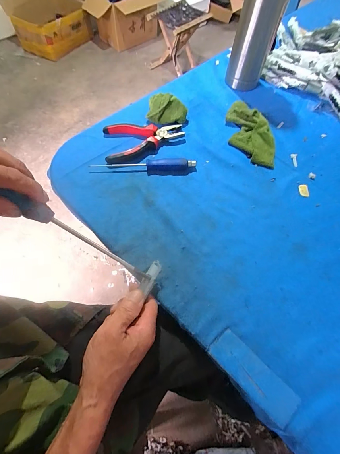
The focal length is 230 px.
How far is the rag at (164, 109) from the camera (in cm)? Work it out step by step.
Opposite edges: (146, 114), (187, 114)
Real size across the view ≈ 8.3 cm
Apparent size = 187 - 146 = 41 px
Depth = focal length * real size / apparent size = 230 * 8.3 / 41 = 46.6 cm
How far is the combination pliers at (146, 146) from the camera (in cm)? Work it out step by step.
Opposite edges: (104, 134), (182, 128)
Real size across the view ≈ 15.0 cm
Apparent size = sqrt((182 - 104)^2 + (134 - 128)^2) = 78 px
Depth = focal length * real size / apparent size = 230 * 15.0 / 78 = 44.2 cm
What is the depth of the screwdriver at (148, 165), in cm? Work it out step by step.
Opposite edges: (90, 165), (196, 164)
Real size across the view ≈ 19.5 cm
Apparent size = sqrt((196 - 90)^2 + (165 - 164)^2) = 106 px
Depth = focal length * real size / apparent size = 230 * 19.5 / 106 = 42.3 cm
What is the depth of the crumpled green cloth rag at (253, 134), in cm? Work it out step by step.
Opposite edges: (226, 115), (275, 154)
Real size across the view ≈ 12.9 cm
Apparent size = sqrt((275 - 226)^2 + (154 - 115)^2) = 63 px
Depth = focal length * real size / apparent size = 230 * 12.9 / 63 = 47.1 cm
